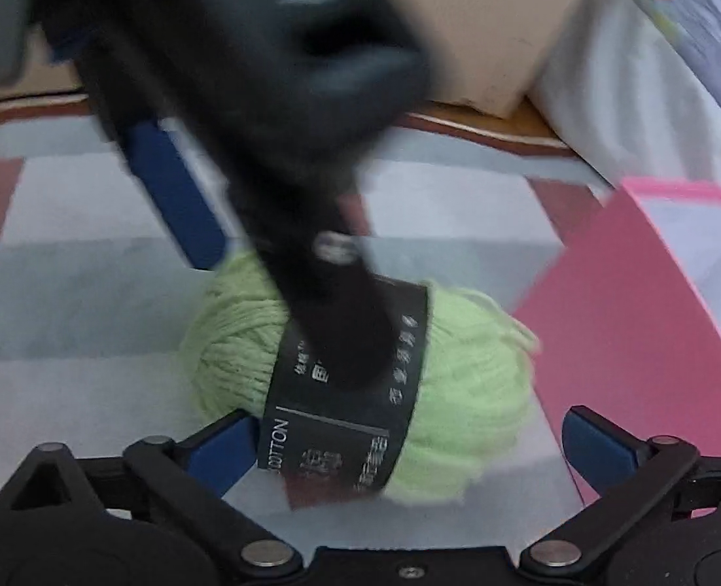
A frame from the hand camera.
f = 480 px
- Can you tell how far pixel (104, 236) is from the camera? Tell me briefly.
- 217 millimetres or so.
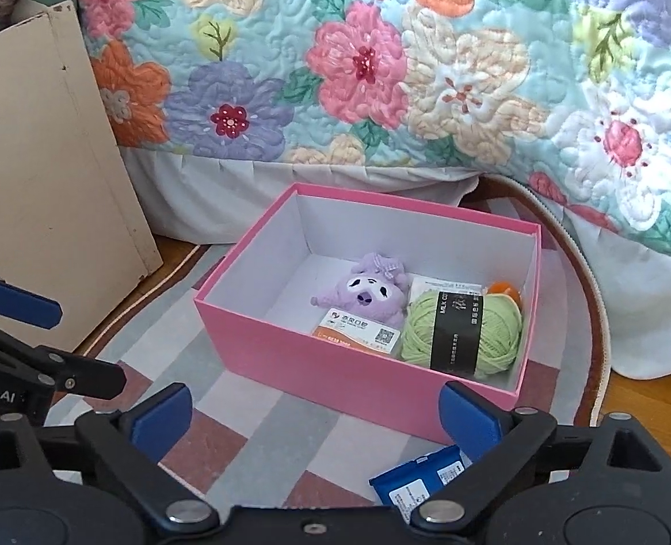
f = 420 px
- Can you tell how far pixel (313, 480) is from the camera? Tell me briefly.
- 344 millimetres or so.
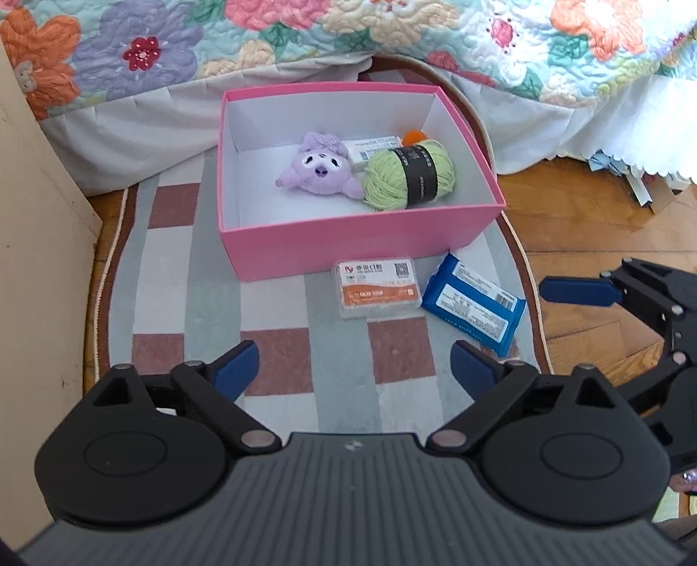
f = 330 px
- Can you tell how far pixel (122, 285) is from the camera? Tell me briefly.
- 319 millimetres or so.
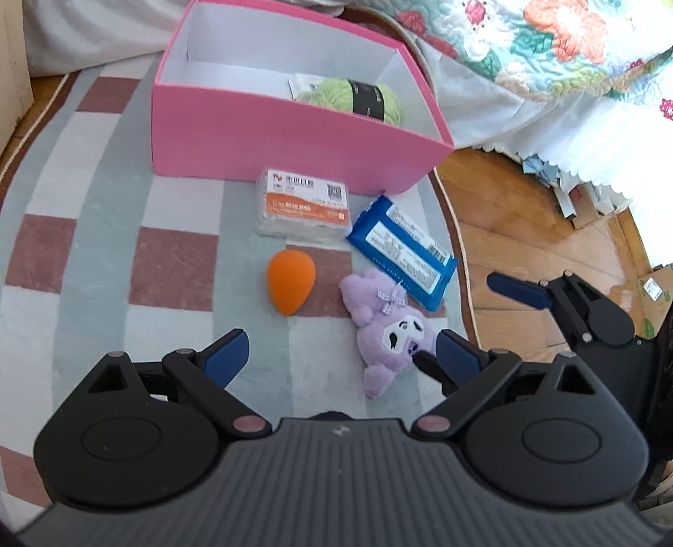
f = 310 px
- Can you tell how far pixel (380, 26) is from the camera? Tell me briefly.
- 362 millimetres or so.
